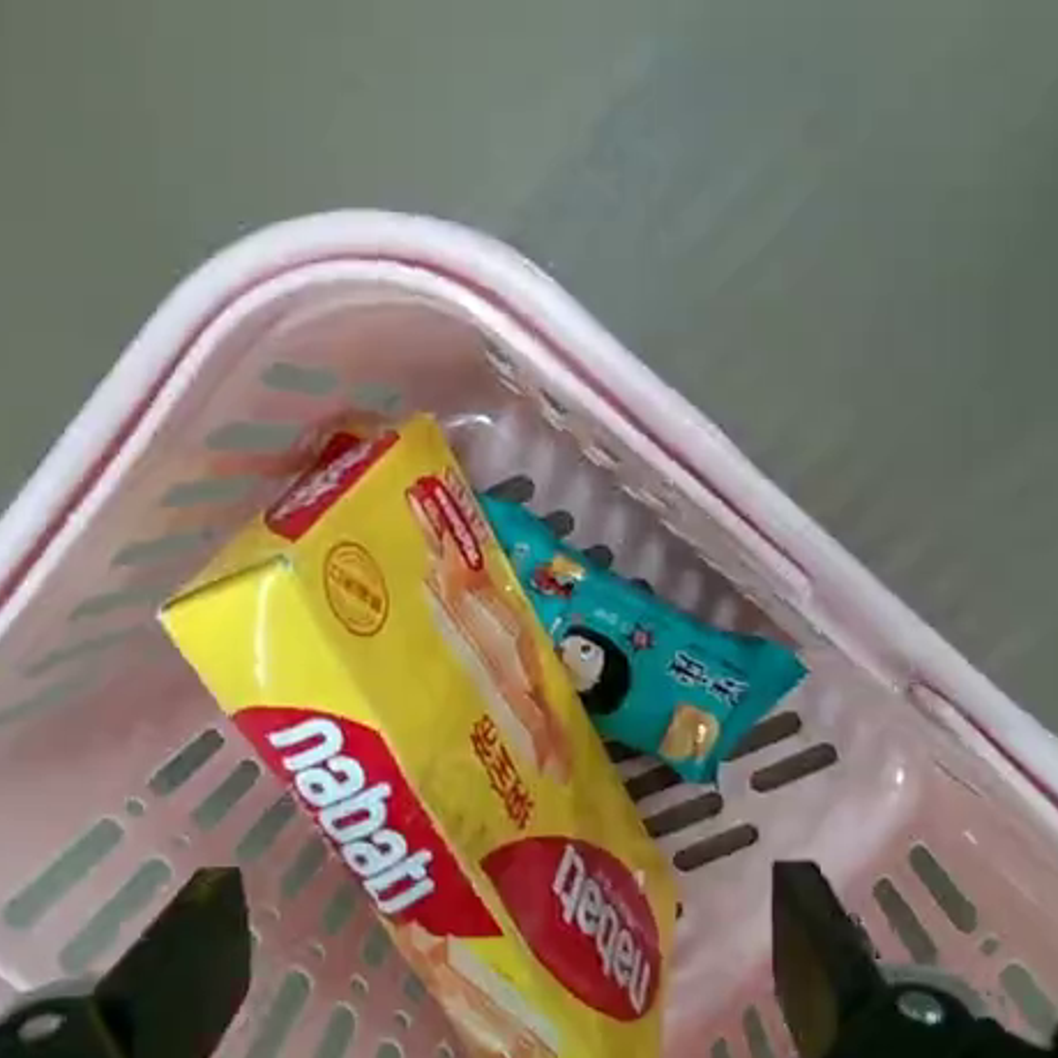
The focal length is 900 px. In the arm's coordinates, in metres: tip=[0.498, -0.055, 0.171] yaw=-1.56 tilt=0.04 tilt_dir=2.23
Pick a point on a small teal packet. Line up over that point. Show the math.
Small teal packet: pixel (632, 655)
Where the gripper would land: (549, 686)
Error right in the picture ~ 0.026 m
Error up in the picture ~ 0.005 m
Picture right, in the arm's axes = (cos(yaw), sin(yaw)) = (cos(-1.56), sin(-1.56)) = (0.011, -1.000)
Picture up, in the arm's axes = (-sin(yaw), cos(yaw)) = (1.000, 0.011)
Move = error right * picture right + error up * picture up = 0.026 * (0.011, -1.000) + 0.005 * (1.000, 0.011) = (0.005, -0.026) m
New position = tip + move = (0.498, -0.055) + (0.005, -0.026) = (0.503, -0.081) m
Length of the move = sqrt(0.005**2 + (-0.026)**2) = 0.026 m
Lined up already (within 0.02 m)? 0.026 >= 0.02, so no
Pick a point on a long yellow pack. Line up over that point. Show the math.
Long yellow pack: pixel (459, 784)
Where the gripper would land: (549, 686)
Error right in the picture ~ -0.019 m
Error up in the picture ~ -0.010 m
Picture right, in the arm's axes = (cos(yaw), sin(yaw)) = (cos(-1.56), sin(-1.56)) = (0.011, -1.000)
Picture up, in the arm's axes = (-sin(yaw), cos(yaw)) = (1.000, 0.011)
Move = error right * picture right + error up * picture up = -0.019 * (0.011, -1.000) + (-0.010) * (1.000, 0.011) = (-0.010, 0.019) m
New position = tip + move = (0.498, -0.055) + (-0.010, 0.019) = (0.488, -0.036) m
Length of the move = sqrt((-0.010)**2 + 0.019**2) = 0.021 m
Lined up already (within 0.02 m)? 0.021 >= 0.02, so no
